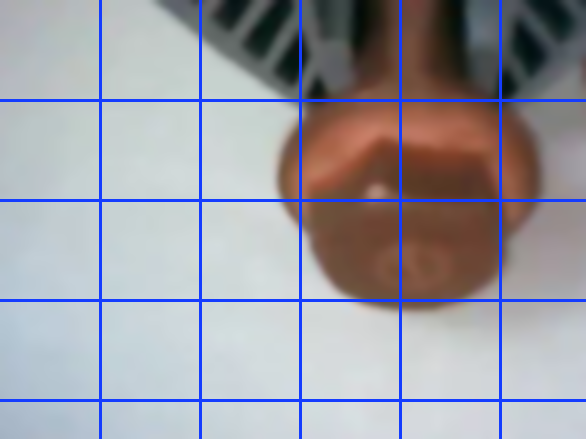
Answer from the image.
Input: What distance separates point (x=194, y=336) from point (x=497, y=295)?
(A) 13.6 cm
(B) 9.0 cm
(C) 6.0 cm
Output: (B)
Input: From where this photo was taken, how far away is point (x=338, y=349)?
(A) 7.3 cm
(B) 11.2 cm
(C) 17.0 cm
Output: (C)
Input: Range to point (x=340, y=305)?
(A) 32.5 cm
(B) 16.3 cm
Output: (B)
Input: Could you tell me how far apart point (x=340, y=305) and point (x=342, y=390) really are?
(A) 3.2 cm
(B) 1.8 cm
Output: (A)
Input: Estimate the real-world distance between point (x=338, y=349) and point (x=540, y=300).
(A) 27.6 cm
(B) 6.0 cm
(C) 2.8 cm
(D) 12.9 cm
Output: (B)
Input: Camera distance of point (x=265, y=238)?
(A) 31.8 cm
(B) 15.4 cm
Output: (B)
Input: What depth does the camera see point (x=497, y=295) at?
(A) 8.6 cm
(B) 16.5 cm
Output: (B)
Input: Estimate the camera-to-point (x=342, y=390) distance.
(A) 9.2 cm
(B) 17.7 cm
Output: (B)
